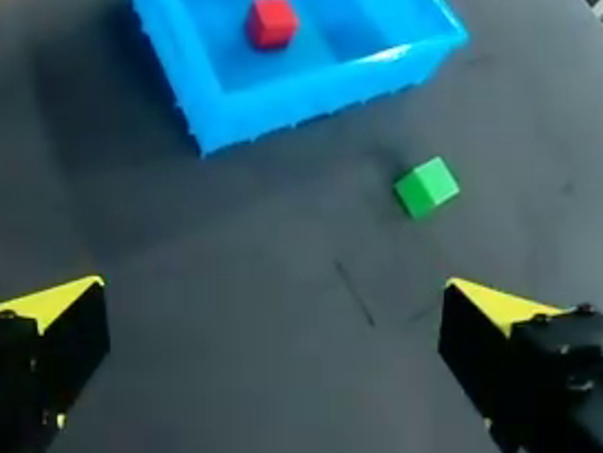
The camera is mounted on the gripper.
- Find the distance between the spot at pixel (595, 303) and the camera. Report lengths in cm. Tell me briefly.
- Roughly 37.6 centimetres.
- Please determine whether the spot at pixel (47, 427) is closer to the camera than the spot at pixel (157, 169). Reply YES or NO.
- YES.
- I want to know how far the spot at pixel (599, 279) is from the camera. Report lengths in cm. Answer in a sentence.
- It's 38.9 centimetres away.
